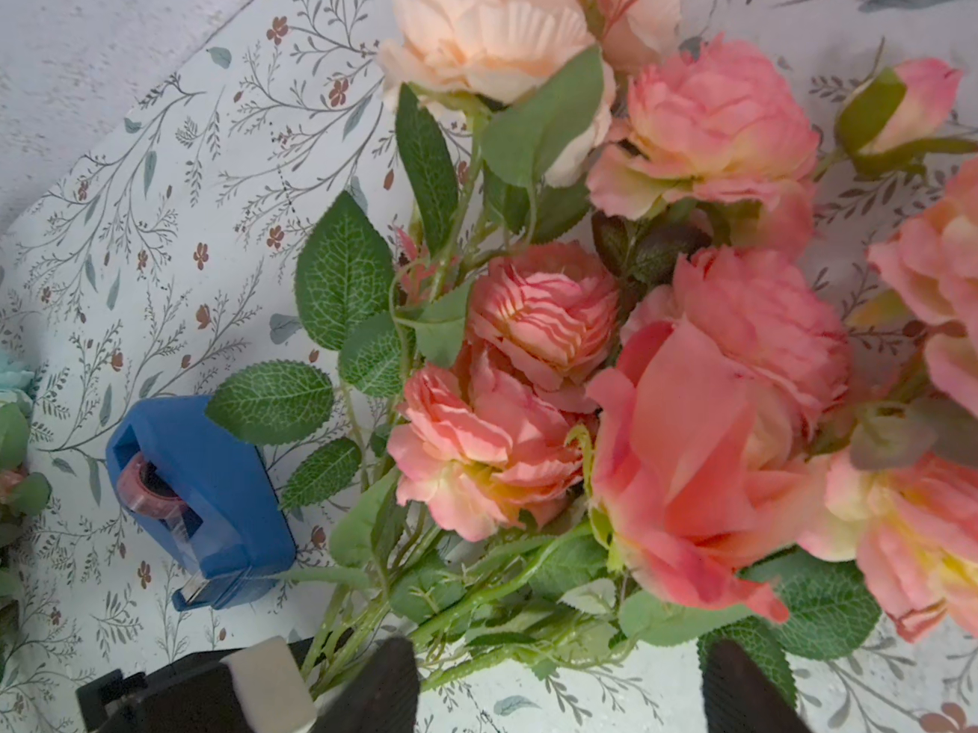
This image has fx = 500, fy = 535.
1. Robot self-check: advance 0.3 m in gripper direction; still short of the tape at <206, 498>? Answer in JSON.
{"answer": false}
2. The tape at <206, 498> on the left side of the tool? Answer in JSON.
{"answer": true}
